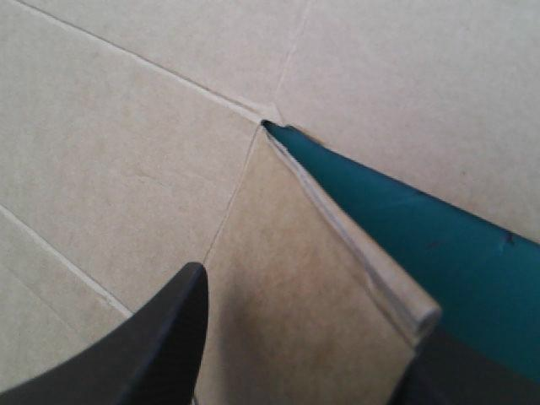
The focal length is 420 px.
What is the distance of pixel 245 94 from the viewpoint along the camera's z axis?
5.58 inches

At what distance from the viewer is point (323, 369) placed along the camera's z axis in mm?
90

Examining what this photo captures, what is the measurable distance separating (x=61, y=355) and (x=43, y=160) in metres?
0.092

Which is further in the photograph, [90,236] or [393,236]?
[90,236]

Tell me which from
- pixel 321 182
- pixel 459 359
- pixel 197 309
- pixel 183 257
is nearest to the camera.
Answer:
pixel 459 359

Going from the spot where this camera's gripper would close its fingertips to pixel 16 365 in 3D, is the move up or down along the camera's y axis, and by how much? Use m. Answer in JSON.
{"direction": "down", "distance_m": 0.062}

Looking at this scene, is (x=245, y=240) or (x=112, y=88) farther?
(x=112, y=88)

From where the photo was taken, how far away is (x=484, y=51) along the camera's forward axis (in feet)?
0.351

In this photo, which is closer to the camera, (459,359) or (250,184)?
(459,359)

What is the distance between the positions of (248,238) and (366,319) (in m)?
0.057

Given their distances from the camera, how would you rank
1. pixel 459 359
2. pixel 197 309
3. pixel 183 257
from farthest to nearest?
pixel 183 257
pixel 197 309
pixel 459 359

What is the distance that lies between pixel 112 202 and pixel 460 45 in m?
0.140

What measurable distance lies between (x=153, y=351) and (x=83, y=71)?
0.142 metres

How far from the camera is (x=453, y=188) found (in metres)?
0.112

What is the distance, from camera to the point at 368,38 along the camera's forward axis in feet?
0.397

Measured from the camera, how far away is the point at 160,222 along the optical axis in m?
0.163

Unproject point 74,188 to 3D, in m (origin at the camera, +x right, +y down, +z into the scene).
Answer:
(-0.086, 0.003, 0.186)

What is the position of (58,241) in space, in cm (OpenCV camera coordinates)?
(-9.7, 2.7, 19.4)

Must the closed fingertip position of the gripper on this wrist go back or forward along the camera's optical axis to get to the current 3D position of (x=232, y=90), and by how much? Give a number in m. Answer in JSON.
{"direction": "forward", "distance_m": 0.022}

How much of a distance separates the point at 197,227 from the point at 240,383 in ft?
0.188

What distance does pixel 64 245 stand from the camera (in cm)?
19.2

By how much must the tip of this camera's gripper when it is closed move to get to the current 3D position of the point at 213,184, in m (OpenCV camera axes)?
(-0.021, -0.032, 0.028)

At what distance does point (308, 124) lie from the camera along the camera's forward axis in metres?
0.131

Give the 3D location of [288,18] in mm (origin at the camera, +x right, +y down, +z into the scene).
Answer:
(6, -52, 133)

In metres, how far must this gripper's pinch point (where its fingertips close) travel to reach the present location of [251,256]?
0.013

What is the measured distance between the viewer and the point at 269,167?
0.130 meters

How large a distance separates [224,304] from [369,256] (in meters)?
0.069
